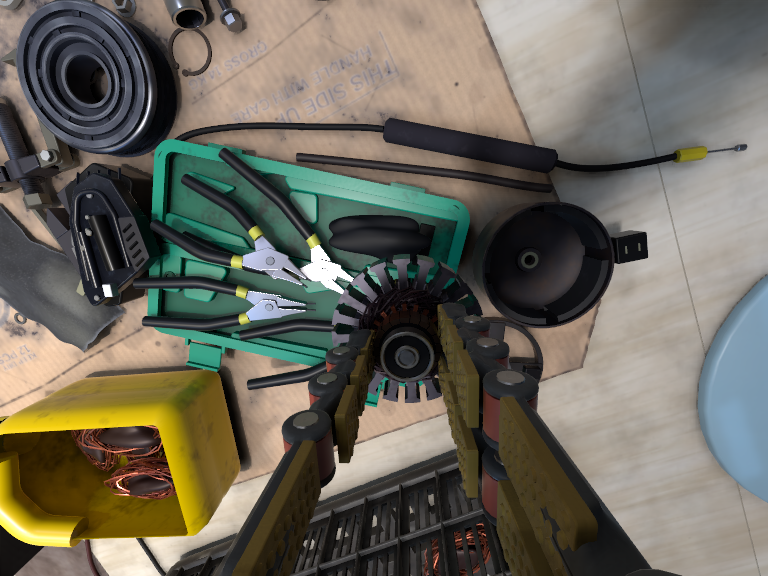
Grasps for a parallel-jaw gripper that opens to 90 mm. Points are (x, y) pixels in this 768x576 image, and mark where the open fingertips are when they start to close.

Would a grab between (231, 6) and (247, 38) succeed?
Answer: Yes

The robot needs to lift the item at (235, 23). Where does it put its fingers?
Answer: [[226, 5], [245, 43]]

